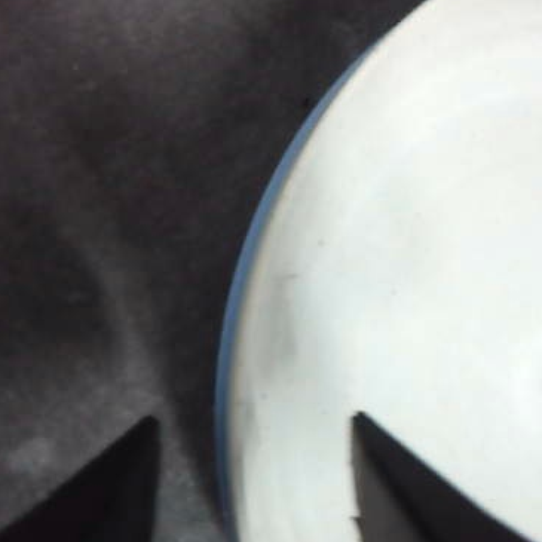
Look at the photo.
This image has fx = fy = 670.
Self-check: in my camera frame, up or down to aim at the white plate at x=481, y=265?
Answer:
Up.
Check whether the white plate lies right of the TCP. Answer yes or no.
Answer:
Yes.
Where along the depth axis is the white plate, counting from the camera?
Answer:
Approx. 17.3 centimeters.
